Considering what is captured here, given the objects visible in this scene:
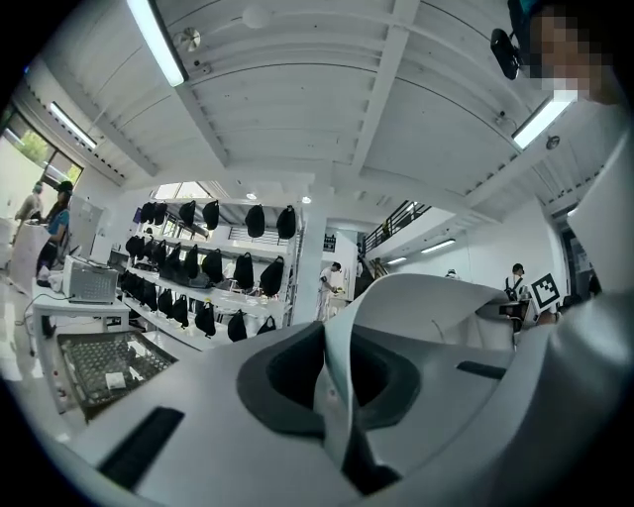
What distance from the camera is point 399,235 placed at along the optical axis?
4277mm

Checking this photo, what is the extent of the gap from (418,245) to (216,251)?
5.043m

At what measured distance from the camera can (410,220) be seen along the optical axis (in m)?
4.088

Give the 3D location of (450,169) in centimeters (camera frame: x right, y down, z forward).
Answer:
(178.9, -112.7, 150.3)

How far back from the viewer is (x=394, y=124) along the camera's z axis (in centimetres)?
117.3

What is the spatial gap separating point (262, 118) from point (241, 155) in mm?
750

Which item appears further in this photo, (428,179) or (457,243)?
(457,243)

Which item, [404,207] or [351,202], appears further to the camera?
[351,202]

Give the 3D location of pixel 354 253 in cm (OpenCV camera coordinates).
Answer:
(86.7, 2.1, 365.4)

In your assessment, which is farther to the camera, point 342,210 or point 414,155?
point 342,210

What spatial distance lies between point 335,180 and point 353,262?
217.6cm

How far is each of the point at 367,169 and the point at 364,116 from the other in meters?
0.760

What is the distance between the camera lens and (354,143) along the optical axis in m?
1.524

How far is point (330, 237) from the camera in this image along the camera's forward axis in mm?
8164

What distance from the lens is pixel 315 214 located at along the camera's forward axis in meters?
1.698

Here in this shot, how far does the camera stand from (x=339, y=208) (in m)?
7.385

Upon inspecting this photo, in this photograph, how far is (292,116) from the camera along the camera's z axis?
1.254 metres
